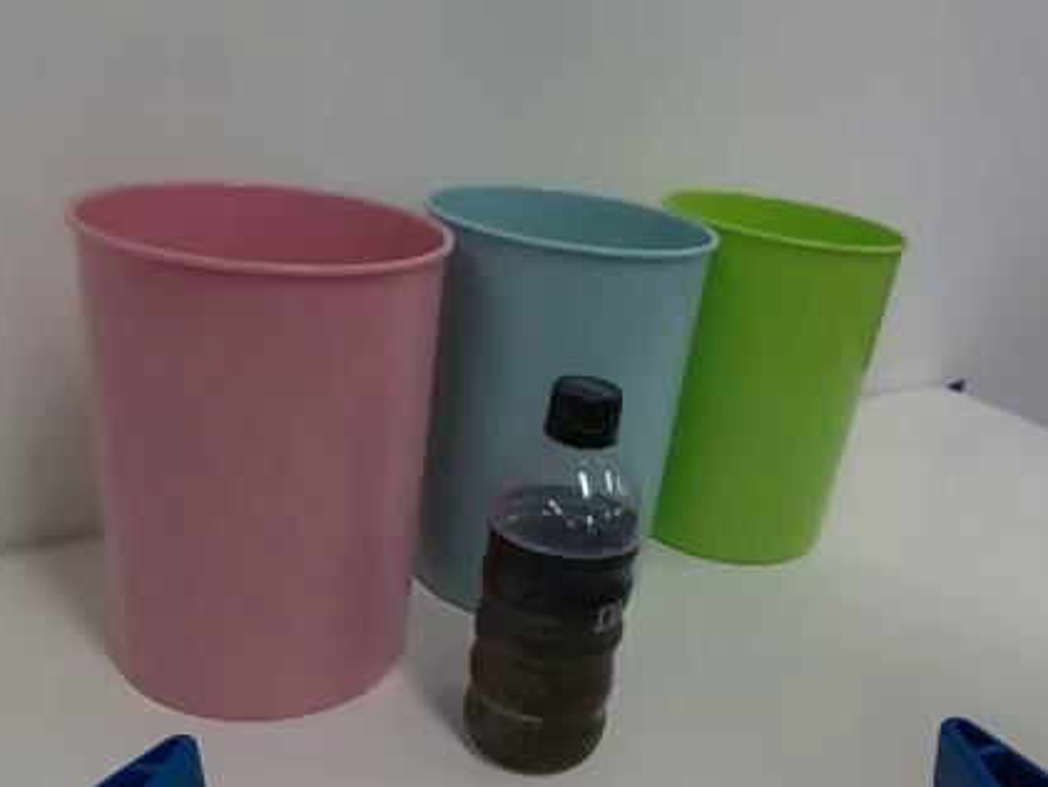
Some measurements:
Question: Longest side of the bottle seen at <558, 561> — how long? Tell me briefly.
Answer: Best guess, 185 mm.

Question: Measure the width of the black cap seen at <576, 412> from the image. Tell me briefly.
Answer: Maybe 30 mm.

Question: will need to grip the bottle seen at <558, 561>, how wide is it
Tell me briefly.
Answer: 64 mm wide.

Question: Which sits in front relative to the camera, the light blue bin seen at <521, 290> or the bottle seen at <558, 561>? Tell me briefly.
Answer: The bottle is closer to the camera.

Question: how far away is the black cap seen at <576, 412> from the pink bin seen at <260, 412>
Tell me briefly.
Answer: That's roughly 129 mm.

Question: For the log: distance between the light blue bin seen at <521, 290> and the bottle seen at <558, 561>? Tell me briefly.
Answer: That's roughly 153 mm.

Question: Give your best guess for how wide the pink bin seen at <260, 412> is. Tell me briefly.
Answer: roughly 142 mm

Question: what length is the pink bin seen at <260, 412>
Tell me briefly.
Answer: close to 267 mm

